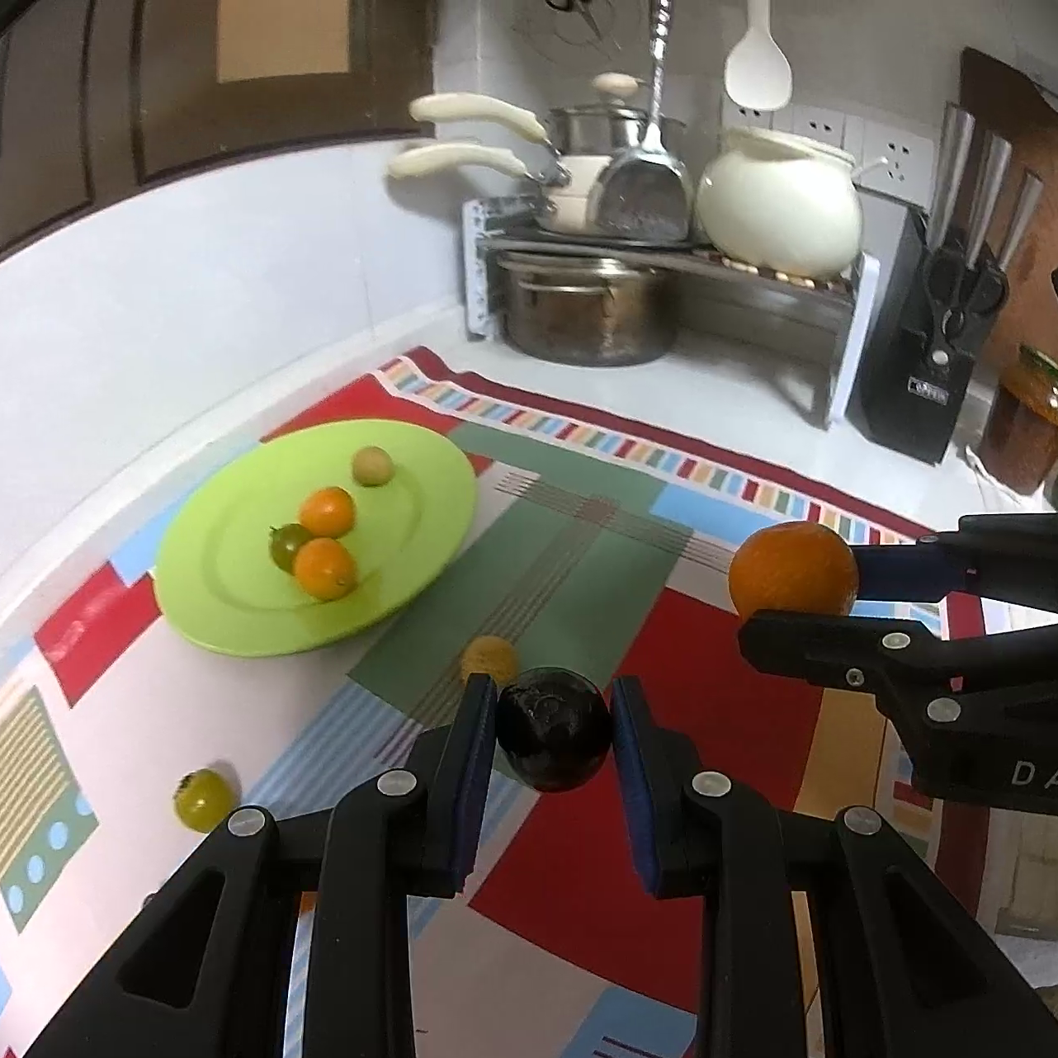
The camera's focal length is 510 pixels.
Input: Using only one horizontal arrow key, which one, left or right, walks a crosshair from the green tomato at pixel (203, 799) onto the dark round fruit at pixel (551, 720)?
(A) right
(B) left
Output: (A) right
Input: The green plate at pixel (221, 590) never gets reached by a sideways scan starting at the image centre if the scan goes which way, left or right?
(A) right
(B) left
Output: (A) right
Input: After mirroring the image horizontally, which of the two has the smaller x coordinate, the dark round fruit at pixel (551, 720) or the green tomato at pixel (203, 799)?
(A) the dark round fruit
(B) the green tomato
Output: (A) the dark round fruit
